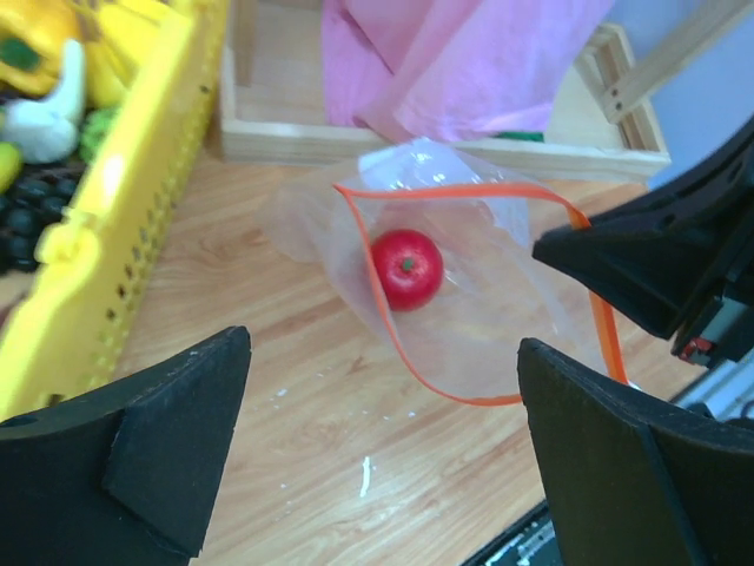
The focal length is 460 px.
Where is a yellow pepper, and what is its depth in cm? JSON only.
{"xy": [43, 24], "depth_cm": 35.4}
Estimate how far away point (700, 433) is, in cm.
7.5
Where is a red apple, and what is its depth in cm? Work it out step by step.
Position in the image: (407, 258)
Endpoints: (397, 230), (422, 305)
Size in pixels = √((422 − 397)² + (305 − 230)²) = 79 px
Physical size ≈ 7.3 cm
Distance = focal length × physical size ÷ size in pixels = 460 × 7.3 ÷ 79 = 42.5 cm
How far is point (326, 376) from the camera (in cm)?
43.4
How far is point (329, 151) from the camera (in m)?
0.479
